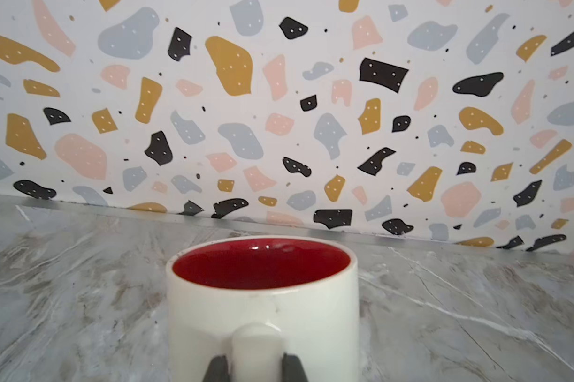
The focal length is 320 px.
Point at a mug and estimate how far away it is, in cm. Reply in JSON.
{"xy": [261, 295], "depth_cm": 10.0}
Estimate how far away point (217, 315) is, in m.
0.100
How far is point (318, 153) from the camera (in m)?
0.387
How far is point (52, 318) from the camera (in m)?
0.291
